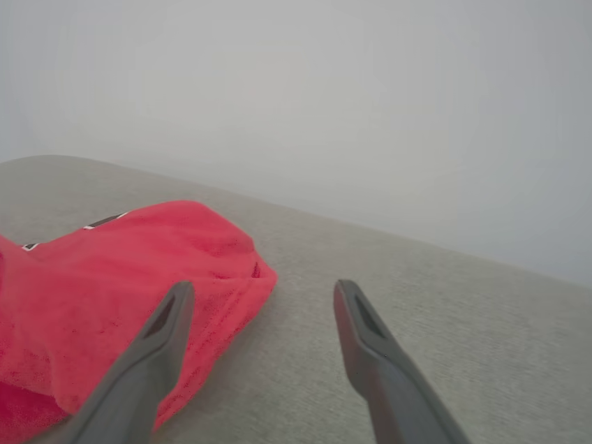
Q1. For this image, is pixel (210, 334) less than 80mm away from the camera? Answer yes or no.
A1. no

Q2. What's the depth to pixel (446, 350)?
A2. ~232mm

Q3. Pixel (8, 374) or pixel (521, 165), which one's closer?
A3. pixel (8, 374)

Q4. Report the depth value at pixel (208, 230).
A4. ~231mm

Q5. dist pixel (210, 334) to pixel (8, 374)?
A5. ~90mm

